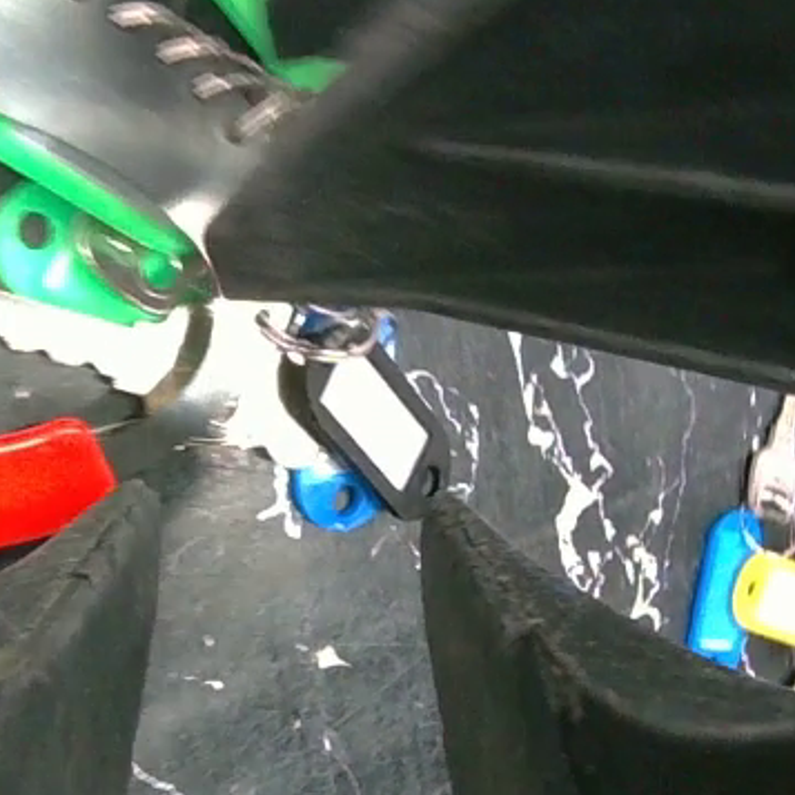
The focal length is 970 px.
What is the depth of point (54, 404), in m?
0.159
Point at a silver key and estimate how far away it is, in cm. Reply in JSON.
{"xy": [773, 486], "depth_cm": 26.9}
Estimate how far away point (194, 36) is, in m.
0.154
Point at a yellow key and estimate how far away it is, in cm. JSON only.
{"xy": [780, 591], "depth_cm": 26.9}
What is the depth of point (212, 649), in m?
0.179
